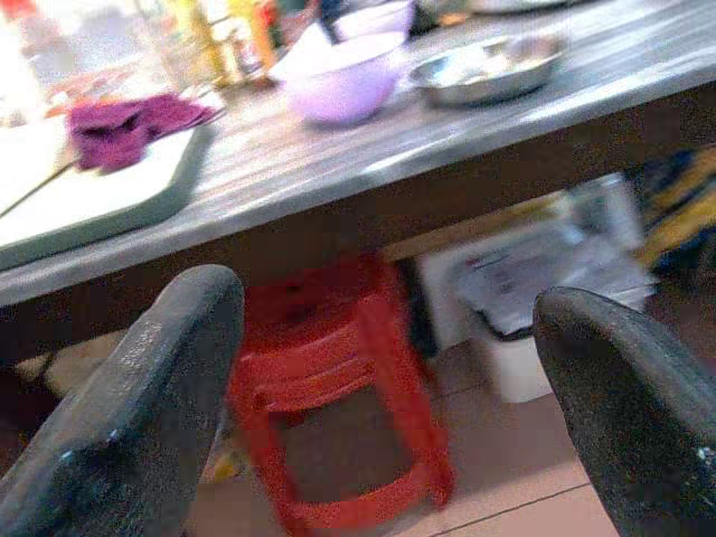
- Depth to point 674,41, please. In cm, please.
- 45.3cm
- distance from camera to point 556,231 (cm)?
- 99.4cm
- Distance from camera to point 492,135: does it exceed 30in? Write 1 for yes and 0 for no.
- 0
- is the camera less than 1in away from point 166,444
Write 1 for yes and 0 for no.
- 0
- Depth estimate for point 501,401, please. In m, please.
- 1.008m
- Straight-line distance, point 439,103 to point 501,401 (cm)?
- 75.6cm
